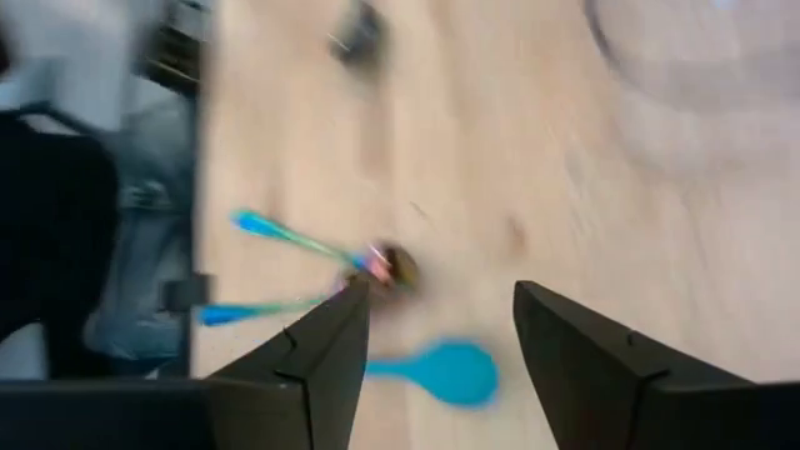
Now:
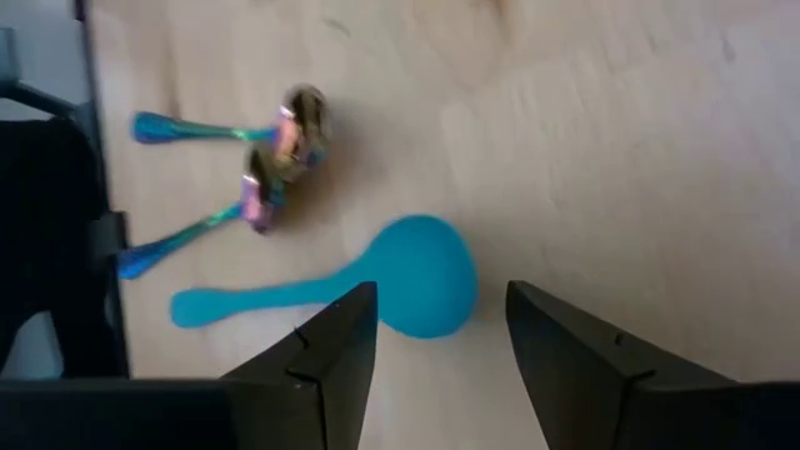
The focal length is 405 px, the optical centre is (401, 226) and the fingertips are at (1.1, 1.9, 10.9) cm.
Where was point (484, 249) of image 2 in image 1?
[506, 361]
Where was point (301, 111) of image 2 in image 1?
[396, 264]
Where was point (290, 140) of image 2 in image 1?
[381, 277]
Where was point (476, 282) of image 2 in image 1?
[497, 379]
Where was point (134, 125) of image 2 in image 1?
[238, 216]
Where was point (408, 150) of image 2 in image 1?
[454, 298]
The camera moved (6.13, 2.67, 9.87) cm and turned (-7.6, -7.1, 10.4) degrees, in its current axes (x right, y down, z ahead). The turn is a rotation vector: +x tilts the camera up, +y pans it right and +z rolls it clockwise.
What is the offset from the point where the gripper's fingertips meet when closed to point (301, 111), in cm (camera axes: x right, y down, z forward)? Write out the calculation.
Same point in image 1: (396, 264)
Lens distortion: small
Without the rotation = (396, 264) rotated by (7.6, 7.1, -10.4) degrees = (448, 206)
Shift in x = 448 − 301 = 147 px
Pixels from centre = 448 − 401 = 47 px
Depth = (focal length × move right − pixels from centre × move ahead) / shift = (405 × 6.13 − 47 × 9.87) / 147 = (2482.65 − 463.89) / 147 = 2018.76 / 147 = 13.7 cm
Right of the camera = (x − centre x) × depth / focal length = (301 − 401) × 13.7 / 405 = -3.4 cm
Down from the camera = (y − centre y) × depth / focal length = (111 − 226) × 13.7 / 405 = -3.9 cm
From the fingertips = (right, down, depth) − fingertips = (-3.4, -3.9, 13.7) − (1.1, 1.9, 10.9) = (-4.5, -5.8, 2.8) cm
If I closed now, would that point be between the fingertips? no
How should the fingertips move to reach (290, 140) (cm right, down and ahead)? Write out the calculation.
Same point in image 1: (381, 277)
Lens distortion: small
Without the rotation = (381, 277) rotated by (7.6, 7.1, -10.4) degrees = (436, 222)
Shift in x = 436 − 290 = 146 px
Pixels from centre = 436 − 401 = 35 px
Depth = (focal length × move right − pixels from centre × move ahead) / shift = (405 × 6.13 − 35 × 9.87) / 146 = (2482.65 − 345.45) / 146 = 2137.2 / 146 = 14.6 cm
Right of the camera = (x − centre x) × depth / focal length = (290 − 401) × 14.6 / 405 = -4.0 cm
Down from the camera = (y − centre y) × depth / focal length = (140 − 226) × 14.6 / 405 = -3.1 cm
From the fingertips = (right, down, depth) − fingertips = (-4.0, -3.1, 14.6) − (1.1, 1.9, 10.9) = (-5.1, -5.0, 3.7) cm
If I closed now, would that point be between the fingertips? no
